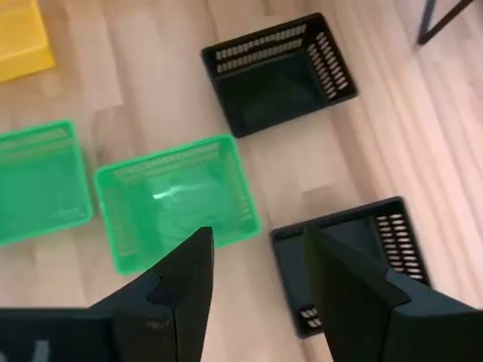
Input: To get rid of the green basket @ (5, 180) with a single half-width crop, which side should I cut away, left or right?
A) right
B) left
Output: B) left
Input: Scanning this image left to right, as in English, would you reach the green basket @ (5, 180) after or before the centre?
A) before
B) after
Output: A) before
